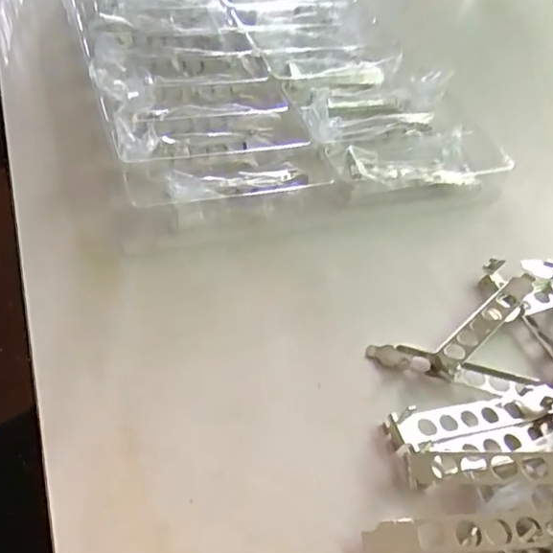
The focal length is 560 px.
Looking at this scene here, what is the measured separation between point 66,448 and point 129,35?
393 mm

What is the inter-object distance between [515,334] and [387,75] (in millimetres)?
296

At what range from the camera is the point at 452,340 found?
0.38 metres

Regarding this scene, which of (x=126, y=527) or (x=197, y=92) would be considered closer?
(x=126, y=527)

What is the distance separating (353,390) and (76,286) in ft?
0.66

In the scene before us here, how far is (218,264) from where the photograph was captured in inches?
16.16

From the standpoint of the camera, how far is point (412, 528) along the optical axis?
29.4cm

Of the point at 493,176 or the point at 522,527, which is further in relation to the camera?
the point at 493,176

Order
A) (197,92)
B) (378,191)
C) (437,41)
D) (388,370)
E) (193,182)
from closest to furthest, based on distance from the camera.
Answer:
(388,370) → (193,182) → (378,191) → (197,92) → (437,41)

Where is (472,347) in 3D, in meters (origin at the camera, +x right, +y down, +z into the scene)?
(0.131, 0.047, 0.378)

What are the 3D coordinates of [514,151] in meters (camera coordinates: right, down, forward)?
(0.218, -0.114, 0.523)

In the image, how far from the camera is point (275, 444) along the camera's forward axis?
32.6 centimetres

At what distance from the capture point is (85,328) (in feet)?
1.20

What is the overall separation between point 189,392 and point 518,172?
1.176 ft

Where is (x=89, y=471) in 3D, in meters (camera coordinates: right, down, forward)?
(-0.100, 0.104, 0.297)

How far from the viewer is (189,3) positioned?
2.051 feet

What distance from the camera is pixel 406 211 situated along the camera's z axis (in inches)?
18.63

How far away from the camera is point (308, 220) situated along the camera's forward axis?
1.464 ft

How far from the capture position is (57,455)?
0.986 ft

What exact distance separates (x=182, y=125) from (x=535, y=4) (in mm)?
744

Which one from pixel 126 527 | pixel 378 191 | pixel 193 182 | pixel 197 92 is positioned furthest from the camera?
pixel 197 92

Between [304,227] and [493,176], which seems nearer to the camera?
[304,227]

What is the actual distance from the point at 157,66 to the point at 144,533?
1.363 feet
